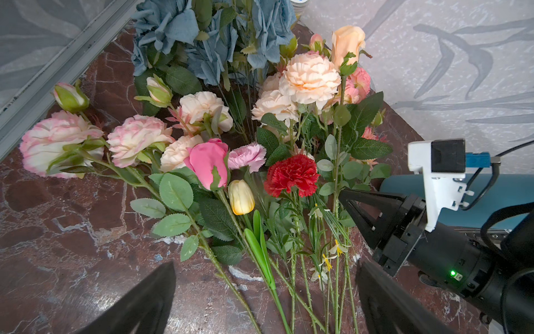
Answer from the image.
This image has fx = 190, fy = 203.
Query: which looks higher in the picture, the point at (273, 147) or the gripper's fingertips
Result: The point at (273, 147).
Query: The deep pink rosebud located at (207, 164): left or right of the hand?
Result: Left.
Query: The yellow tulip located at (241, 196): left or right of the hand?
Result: Left.
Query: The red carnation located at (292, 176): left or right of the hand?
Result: Right.
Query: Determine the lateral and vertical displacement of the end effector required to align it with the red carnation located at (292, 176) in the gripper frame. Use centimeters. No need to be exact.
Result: 3 cm to the right, then 3 cm down.
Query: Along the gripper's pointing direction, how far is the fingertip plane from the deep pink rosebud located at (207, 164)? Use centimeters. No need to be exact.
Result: 14 cm.
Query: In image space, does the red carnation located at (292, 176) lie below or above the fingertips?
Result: Above.
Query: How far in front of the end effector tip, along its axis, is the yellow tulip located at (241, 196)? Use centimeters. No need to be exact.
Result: 13 cm.
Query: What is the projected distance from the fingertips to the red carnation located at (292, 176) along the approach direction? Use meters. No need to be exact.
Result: 0.14 m.
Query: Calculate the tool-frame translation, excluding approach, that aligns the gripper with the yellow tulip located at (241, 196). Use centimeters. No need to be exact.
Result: 3 cm to the left, then 5 cm down.
